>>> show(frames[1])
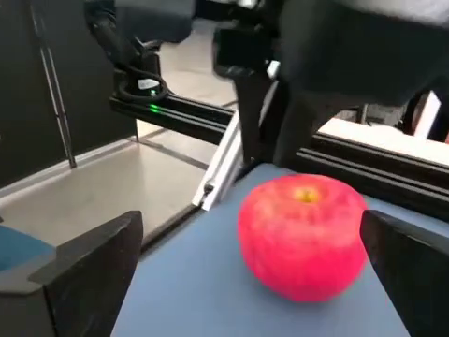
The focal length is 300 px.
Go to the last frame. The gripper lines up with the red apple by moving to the right.
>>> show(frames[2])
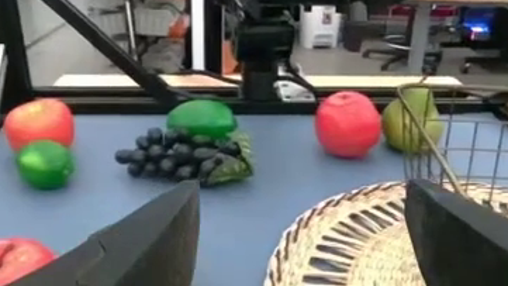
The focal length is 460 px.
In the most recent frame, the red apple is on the right.
